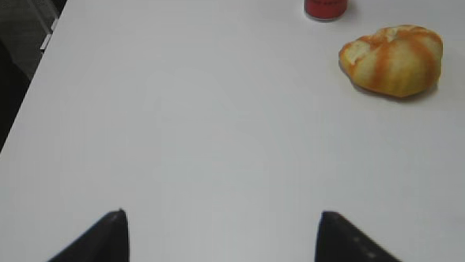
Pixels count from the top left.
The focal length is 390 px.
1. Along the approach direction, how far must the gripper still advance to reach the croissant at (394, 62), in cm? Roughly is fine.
roughly 30 centimeters
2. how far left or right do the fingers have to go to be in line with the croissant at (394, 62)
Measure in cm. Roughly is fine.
right 18 centimeters
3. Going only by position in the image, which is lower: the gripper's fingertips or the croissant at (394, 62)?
the gripper's fingertips
